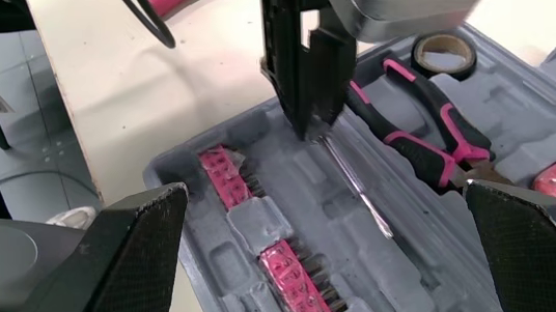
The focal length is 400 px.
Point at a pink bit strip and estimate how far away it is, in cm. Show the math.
Pixel: (271, 260)
Edge pixels: (280, 295), (310, 277)
Size in pixels = sqrt((310 - 280)**2 + (295 - 277)**2) = 35 px
Actual size ~ 1.7 cm
Distance from the camera = focal length * actual size / size in pixels = 400 * 1.7 / 35 = 19.4 cm
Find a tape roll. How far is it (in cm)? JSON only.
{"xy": [443, 53], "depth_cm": 29.1}
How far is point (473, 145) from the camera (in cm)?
23.3
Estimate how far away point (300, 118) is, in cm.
19.7
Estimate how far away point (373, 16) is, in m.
0.103
